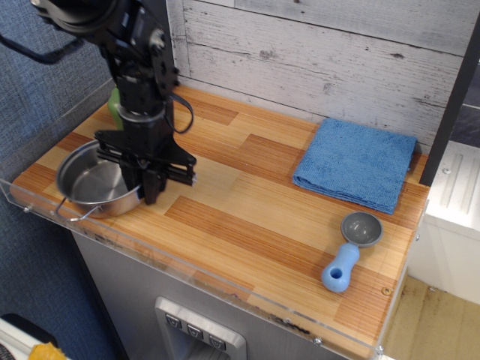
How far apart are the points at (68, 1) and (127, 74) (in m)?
0.112
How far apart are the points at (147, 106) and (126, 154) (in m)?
0.072
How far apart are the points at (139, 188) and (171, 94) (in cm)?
11.5
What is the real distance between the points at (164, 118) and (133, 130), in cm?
3.1
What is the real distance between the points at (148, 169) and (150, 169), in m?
0.006
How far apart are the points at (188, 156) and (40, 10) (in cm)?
17.5
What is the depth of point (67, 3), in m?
0.254
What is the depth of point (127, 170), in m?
0.429
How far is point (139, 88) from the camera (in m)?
0.363
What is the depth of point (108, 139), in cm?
42.5
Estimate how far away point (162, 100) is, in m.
0.379
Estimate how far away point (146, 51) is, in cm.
33.2
